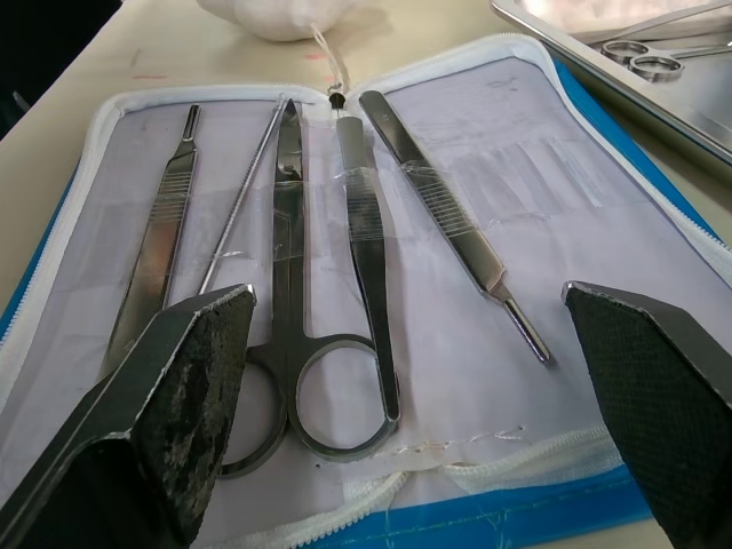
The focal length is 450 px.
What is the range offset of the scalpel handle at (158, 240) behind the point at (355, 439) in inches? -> Looks like 1.4 inches.
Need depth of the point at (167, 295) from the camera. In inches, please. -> Roughly 4.3 inches from the viewpoint.
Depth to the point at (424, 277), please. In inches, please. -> About 4.3 inches from the camera.
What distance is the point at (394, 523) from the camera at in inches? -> It's about 3.0 inches away.
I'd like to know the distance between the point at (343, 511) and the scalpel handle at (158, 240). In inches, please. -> Somewhere around 3.3 inches.
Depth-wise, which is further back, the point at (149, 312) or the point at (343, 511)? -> My answer is the point at (149, 312).
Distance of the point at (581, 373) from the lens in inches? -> 3.6 inches.
